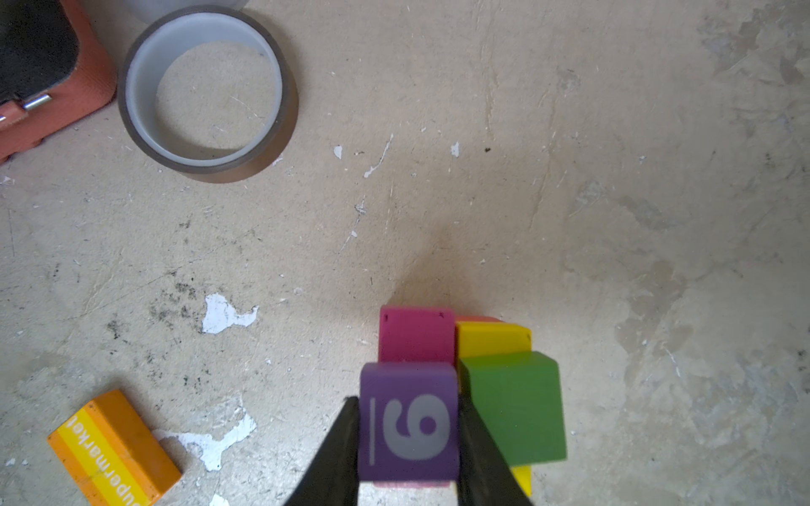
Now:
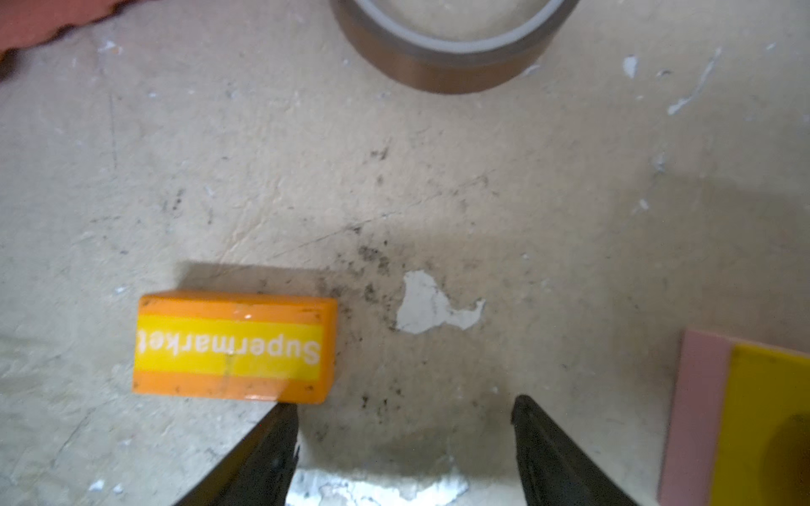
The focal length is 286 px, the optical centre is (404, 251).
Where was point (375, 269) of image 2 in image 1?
[186, 296]
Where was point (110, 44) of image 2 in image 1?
[7, 178]
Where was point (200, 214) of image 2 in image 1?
[71, 277]
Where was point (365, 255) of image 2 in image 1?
[179, 288]
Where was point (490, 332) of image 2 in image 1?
[263, 325]
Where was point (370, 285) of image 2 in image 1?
[184, 306]
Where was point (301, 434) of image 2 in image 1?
[145, 408]
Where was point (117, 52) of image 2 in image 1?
[12, 182]
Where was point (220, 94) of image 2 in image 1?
[80, 200]
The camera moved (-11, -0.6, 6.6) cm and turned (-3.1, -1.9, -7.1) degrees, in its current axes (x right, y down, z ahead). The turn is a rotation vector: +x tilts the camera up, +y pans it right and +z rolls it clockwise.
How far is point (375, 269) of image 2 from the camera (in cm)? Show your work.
In image 1: (186, 296)
Lens distortion: small
With the camera's turn undone = (186, 296) rotated by (3.1, 1.9, 7.1) degrees = (199, 254)
Shift in x = 199 - 375 = -176 px
Pixels from centre = 199 - 404 = -205 px
Depth = (focal length × move right - pixels from centre × move ahead) / shift = (286 × (-11) - (-205) × 6.6) / (-176) = (-3146 - (-1353)) / (-176) = -1793 / (-176) = 10.2 cm
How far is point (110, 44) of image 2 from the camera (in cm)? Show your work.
In image 1: (7, 178)
Lens distortion: small, but non-square pixels can throw off triangulation
Depth by eye ≈ 10.2 cm
